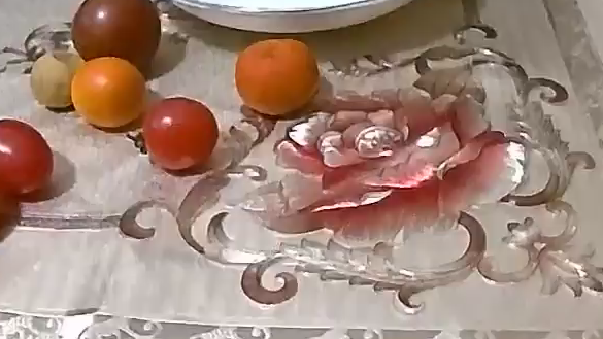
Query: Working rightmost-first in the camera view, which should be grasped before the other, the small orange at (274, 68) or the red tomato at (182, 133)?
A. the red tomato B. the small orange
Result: B
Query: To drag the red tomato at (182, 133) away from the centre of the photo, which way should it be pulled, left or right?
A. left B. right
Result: A
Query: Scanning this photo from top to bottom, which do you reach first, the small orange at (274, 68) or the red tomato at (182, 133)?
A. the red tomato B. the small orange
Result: B
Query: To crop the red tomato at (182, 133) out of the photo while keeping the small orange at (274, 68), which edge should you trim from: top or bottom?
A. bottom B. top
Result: A
